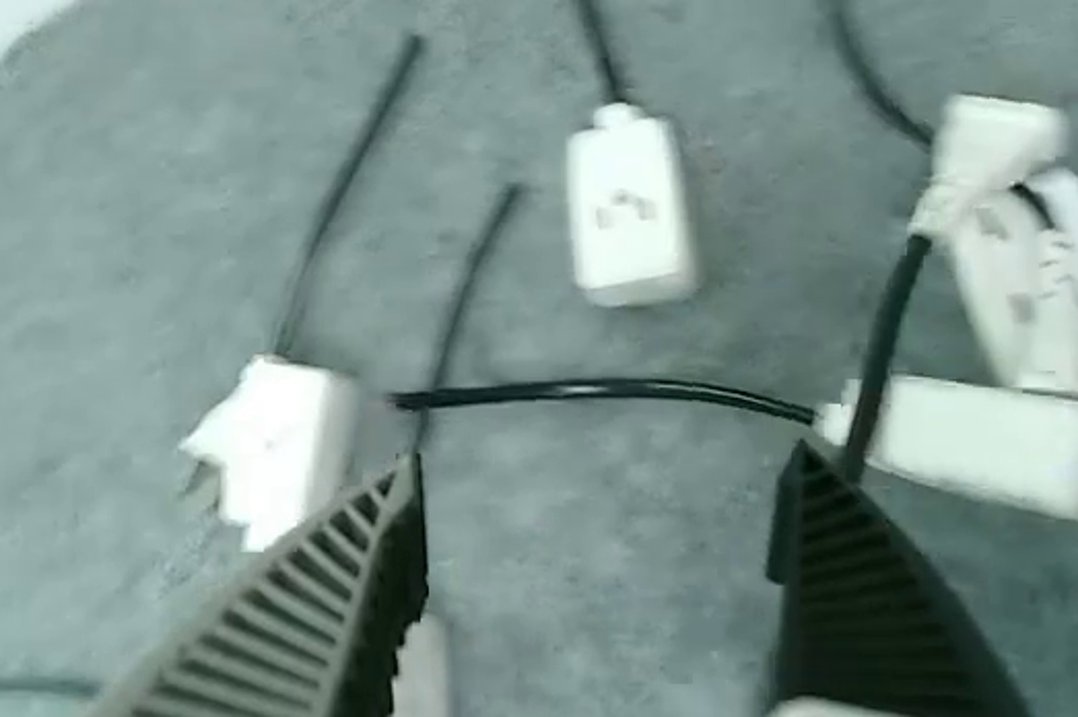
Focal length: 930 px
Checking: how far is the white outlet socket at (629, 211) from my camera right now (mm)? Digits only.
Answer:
256
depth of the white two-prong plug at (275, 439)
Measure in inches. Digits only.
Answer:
11.0
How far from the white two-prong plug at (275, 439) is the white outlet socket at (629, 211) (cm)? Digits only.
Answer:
12.5
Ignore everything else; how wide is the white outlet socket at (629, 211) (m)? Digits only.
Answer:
0.033
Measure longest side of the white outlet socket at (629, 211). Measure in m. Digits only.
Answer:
0.061
